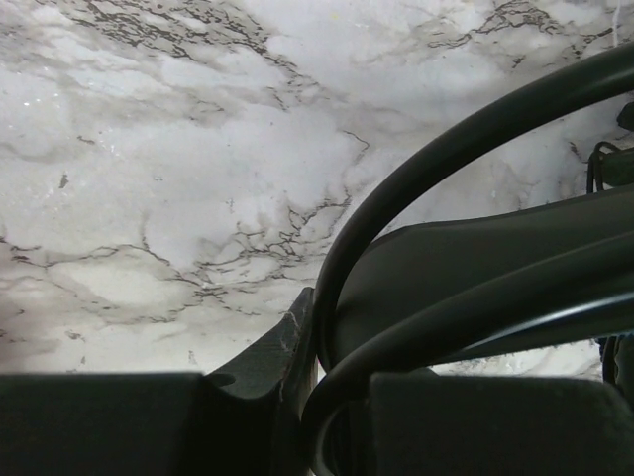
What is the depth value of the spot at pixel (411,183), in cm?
I'd estimate 9.5 centimetres.

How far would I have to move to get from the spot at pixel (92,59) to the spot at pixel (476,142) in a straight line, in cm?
Roughly 14.7 centimetres.

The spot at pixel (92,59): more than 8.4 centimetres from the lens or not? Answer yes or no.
yes

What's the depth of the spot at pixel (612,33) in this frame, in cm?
Close to 20.2 centimetres.

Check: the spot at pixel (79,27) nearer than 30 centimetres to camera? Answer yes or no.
yes

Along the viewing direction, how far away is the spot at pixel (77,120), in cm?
I'd estimate 17.3 centimetres.

